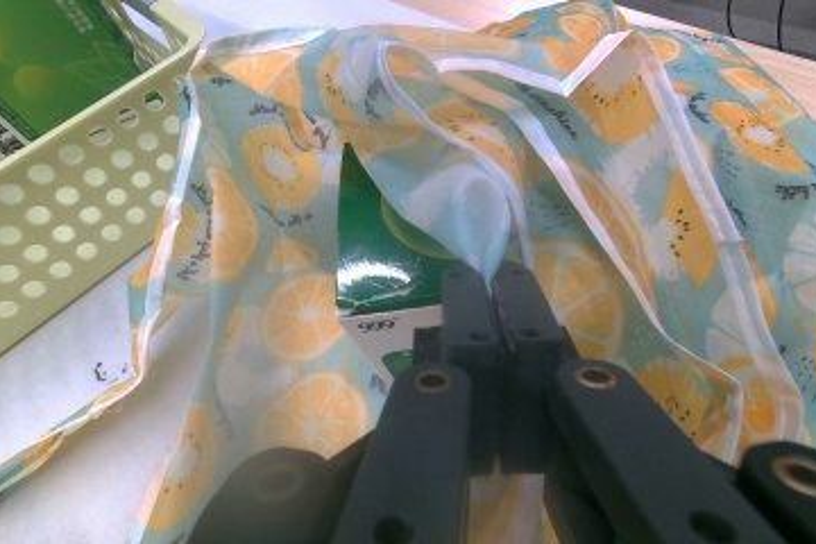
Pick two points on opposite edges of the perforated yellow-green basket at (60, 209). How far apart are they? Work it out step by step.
True span ≈ 7.4 cm
Opposite edges: (24, 149), (132, 253)
Span in pixels = √((132 − 24)² + (253 − 149)²) = 150 px
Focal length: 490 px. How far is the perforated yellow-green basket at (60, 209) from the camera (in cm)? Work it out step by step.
Distance = focal length × true span / span in pixels = 490 × 7.4 / 150 = 24.2 cm
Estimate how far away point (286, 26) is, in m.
0.388
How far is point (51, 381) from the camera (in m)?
0.239
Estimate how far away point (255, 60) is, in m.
0.180
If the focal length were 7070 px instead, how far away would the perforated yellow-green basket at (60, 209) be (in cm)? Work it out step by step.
Distance = focal length × true span / span in pixels = 7070 × 7.4 / 150 = 348.8 cm
